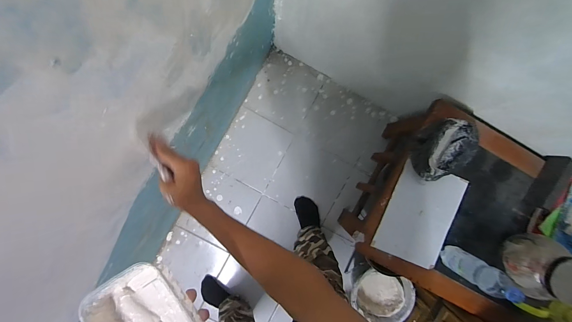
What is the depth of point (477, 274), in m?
0.72
